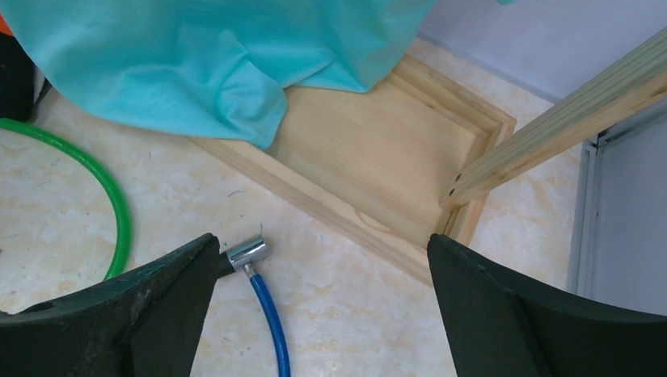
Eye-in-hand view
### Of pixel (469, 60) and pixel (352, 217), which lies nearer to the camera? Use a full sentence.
When pixel (469, 60) and pixel (352, 217) are compared by distance to the camera, the closer is pixel (352, 217).

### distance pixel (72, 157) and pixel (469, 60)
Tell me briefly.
The distance of pixel (72, 157) from pixel (469, 60) is about 0.544 metres.

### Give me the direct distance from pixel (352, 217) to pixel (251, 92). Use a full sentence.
A straight line from pixel (352, 217) to pixel (251, 92) would be 0.176 metres long.

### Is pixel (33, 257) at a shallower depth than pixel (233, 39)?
yes

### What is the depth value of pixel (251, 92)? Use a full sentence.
The estimated depth of pixel (251, 92) from the camera is 0.385 metres.

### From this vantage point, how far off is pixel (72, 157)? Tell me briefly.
Along the camera's viewing axis, pixel (72, 157) is 0.370 metres out.

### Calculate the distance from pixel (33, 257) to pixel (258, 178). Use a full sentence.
Measured point to point, pixel (33, 257) and pixel (258, 178) are 0.225 metres apart.

